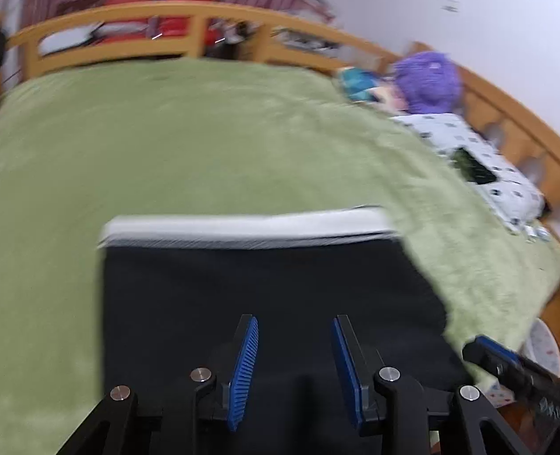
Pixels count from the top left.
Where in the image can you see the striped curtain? I can't answer that: there isn't a striped curtain in the photo.
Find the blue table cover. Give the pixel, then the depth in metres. No blue table cover in view, so I can't say.
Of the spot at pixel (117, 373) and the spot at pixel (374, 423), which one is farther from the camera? The spot at pixel (117, 373).
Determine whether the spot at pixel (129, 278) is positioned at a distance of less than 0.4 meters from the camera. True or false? True.
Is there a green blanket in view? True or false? True.
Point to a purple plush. (427, 83)
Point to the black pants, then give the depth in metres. (263, 296), 0.22 meters
